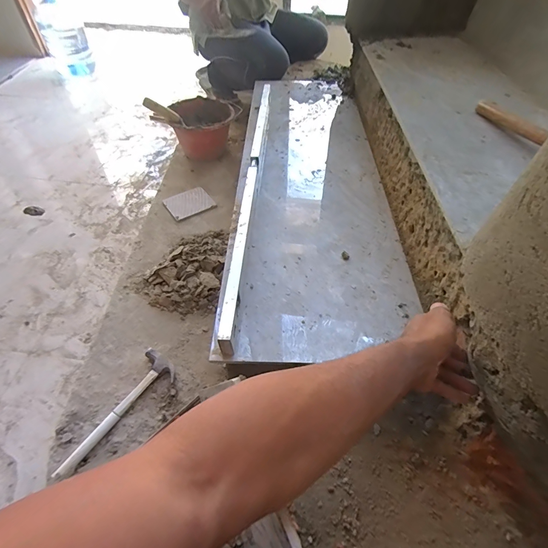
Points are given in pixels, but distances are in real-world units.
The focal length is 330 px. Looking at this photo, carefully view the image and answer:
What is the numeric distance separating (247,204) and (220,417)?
52.2 centimetres

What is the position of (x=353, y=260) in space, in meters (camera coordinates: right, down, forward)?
(0.160, -0.027, 0.659)

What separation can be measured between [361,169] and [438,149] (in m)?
0.270

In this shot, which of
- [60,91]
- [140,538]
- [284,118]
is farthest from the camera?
[60,91]

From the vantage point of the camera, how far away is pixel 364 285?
0.619m

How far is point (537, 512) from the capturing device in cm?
40.8

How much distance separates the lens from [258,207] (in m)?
0.769

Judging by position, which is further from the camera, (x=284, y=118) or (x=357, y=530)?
(x=284, y=118)

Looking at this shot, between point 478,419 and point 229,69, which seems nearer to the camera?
point 478,419

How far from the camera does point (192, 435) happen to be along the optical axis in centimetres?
23.5

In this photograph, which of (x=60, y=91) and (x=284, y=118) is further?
(x=60, y=91)

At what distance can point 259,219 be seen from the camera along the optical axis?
0.740m

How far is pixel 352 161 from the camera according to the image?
0.896 m

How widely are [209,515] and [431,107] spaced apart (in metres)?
0.831

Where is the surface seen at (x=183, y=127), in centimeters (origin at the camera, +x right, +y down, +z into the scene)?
(-31.5, -50.9, 113.5)

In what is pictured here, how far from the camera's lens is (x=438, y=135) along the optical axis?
65.0 centimetres

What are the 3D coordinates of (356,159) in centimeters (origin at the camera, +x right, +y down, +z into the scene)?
(22.6, -31.4, 89.9)

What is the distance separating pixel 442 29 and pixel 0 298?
1645 mm

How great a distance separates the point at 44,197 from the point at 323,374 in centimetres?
150.5

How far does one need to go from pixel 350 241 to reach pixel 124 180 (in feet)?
3.792

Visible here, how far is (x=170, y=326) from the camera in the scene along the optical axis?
81.2cm

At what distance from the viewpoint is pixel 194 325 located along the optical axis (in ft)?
2.670

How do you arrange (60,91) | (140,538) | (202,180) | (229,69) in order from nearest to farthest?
(140,538) < (202,180) < (229,69) < (60,91)
